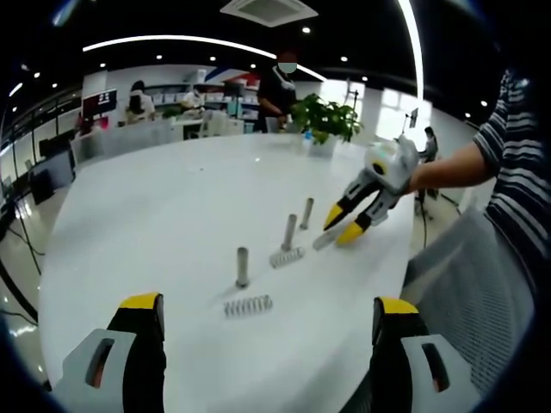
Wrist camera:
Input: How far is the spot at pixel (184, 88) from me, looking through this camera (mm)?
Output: around 3675 millimetres
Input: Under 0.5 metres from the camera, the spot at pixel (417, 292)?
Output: yes
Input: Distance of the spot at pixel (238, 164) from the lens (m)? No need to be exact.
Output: around 0.62 metres
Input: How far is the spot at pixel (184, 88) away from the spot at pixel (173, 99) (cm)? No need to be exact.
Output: around 46 centimetres
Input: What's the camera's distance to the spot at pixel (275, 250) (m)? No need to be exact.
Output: around 0.27 metres
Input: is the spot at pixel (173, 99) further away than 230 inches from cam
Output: no
